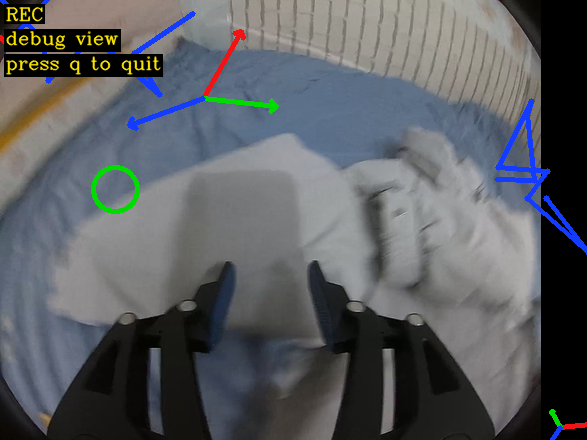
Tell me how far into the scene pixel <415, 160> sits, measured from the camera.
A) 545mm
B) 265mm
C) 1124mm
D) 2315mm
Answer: B) 265mm
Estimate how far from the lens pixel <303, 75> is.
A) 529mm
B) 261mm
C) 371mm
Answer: A) 529mm
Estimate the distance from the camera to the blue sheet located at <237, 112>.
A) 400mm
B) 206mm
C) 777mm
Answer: A) 400mm
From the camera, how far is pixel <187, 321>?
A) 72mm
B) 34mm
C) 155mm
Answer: A) 72mm
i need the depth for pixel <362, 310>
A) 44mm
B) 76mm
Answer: B) 76mm
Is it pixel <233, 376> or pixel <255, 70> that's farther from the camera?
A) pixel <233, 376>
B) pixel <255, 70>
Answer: B) pixel <255, 70>
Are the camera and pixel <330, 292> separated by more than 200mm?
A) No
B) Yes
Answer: A) No
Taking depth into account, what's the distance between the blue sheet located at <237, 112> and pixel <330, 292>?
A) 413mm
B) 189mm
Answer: A) 413mm
